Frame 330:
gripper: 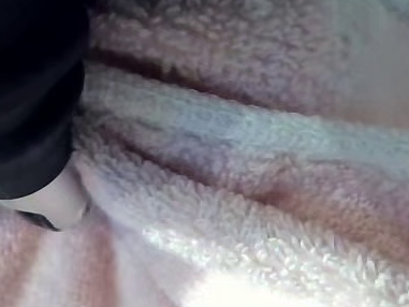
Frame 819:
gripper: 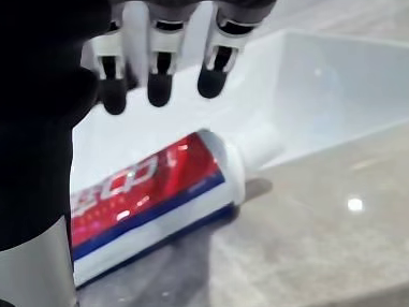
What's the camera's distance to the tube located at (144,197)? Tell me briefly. Roughly 13.7 cm.
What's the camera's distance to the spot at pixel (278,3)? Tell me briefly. The camera is 50.7 cm from the spot at pixel (278,3).
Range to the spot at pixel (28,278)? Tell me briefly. 6.2 cm, roughly.
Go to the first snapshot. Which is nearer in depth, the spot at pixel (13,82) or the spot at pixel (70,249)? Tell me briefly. It looks like the spot at pixel (13,82) is nearer.
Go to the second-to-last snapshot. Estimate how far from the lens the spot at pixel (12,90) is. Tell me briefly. That's 5.9 cm.
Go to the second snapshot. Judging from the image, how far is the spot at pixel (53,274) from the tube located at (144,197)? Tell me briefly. That's roughly 7.2 cm.
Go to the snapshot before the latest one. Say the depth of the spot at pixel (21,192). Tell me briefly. 7.3 cm.
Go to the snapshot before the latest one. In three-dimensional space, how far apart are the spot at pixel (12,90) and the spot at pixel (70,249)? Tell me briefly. It comes to 5.5 cm.
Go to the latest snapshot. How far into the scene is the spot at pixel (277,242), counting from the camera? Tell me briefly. Estimated at 11.2 cm.
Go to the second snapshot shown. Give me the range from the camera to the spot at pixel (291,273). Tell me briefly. 10.0 cm.
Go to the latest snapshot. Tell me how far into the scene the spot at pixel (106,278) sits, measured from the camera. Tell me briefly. Somewhere near 12.2 cm.
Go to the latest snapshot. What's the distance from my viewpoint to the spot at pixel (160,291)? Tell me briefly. It's roughly 11.0 cm from the lens.
